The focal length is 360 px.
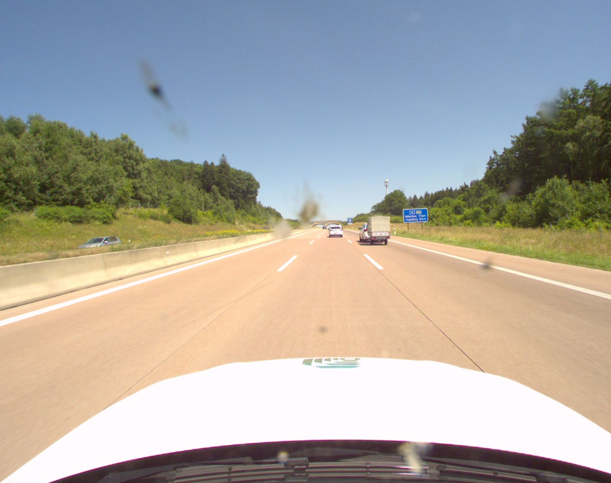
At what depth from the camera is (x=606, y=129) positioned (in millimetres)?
54903

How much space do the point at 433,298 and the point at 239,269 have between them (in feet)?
25.3

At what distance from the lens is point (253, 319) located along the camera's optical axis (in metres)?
6.08

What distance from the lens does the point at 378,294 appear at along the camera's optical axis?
308 inches

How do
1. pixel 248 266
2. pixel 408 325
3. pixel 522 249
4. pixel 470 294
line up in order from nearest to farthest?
1. pixel 408 325
2. pixel 470 294
3. pixel 248 266
4. pixel 522 249

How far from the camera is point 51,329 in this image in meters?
5.82

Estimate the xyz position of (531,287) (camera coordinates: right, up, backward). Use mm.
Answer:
(5346, -1051, -8172)

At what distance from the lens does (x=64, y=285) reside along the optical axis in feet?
30.0

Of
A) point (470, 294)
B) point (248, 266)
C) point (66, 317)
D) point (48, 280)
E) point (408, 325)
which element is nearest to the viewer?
point (408, 325)

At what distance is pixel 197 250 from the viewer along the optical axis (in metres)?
18.0

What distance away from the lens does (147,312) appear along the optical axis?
22.4ft

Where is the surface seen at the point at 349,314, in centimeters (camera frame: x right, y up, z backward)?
(77, -121, -608)

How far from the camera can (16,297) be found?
25.6 ft

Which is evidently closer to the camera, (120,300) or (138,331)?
(138,331)

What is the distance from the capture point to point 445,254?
1701 centimetres

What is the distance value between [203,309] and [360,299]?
10.0 ft

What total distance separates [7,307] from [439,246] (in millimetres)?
21324

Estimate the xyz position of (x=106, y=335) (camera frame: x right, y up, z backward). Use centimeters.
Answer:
(-287, -133, -548)

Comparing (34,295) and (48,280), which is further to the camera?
(48,280)

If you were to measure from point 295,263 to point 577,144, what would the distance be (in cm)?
7019

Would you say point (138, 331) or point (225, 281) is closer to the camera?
point (138, 331)

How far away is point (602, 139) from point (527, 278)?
217ft

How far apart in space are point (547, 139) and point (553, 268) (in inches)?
2833
